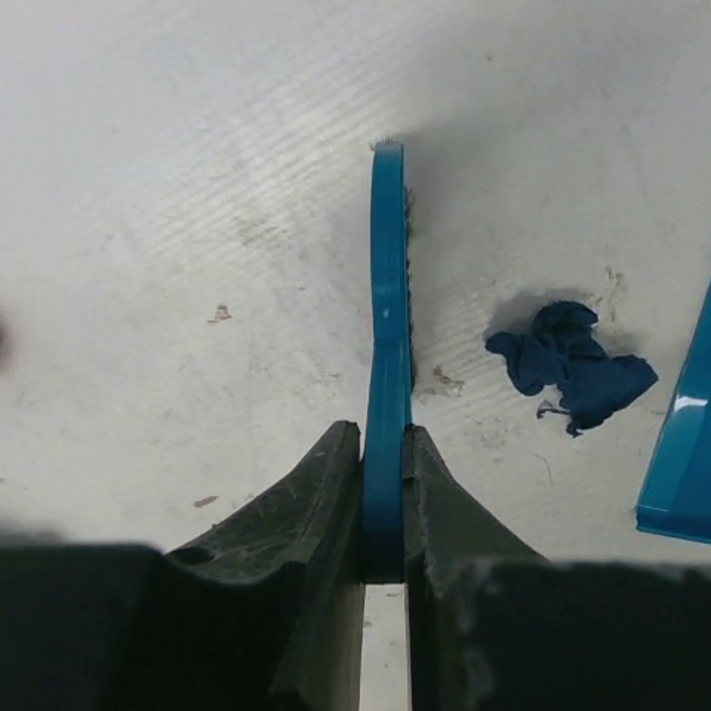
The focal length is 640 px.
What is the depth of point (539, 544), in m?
0.299
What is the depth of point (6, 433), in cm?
28.9
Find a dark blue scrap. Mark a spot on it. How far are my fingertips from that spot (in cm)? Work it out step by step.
Where the fingertips would meet: pixel (383, 436), depth ≈ 14.9 cm
Dark blue scrap: pixel (554, 356), depth ≈ 24.6 cm
Forward = object depth − fingertip depth = 24.6 − 14.9 = 9.7 cm
Right of the fingertips ≈ 6.2 cm
Down from the fingertips ≈ -2.0 cm
Distance = √(forward² + right² + down²) = √(9.7² + 6.2² + (-2.0)²) = 11.7 cm
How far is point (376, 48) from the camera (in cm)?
22.5
